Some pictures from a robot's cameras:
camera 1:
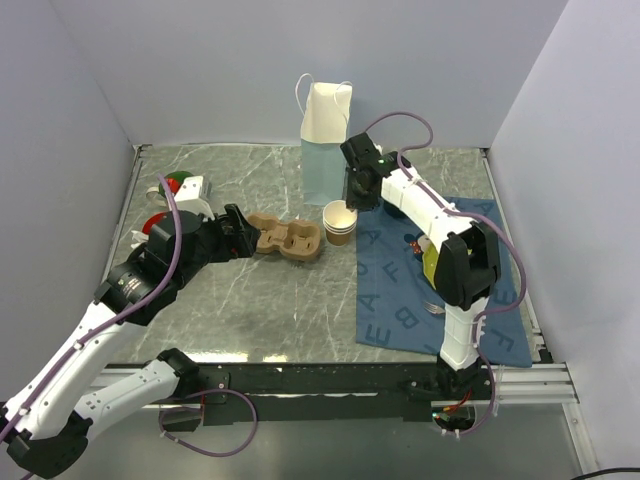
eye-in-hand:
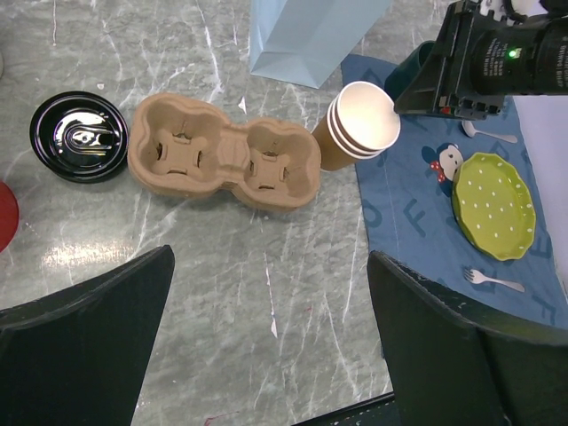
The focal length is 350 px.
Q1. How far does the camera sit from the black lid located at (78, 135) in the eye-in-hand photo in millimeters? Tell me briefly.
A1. It's roughly 358mm from the lens.

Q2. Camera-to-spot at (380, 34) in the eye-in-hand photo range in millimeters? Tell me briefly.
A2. 622mm or so.

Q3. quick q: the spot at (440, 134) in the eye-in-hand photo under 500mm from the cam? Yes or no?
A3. no

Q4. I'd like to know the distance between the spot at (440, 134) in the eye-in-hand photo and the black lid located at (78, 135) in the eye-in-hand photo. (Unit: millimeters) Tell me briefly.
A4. roughly 558mm

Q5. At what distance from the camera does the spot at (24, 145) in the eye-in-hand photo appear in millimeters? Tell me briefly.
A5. 371mm from the camera.

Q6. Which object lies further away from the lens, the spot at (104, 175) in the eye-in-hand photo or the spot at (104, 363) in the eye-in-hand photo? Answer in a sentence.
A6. The spot at (104, 175) in the eye-in-hand photo is the more distant one.

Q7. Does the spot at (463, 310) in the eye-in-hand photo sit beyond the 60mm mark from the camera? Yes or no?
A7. yes

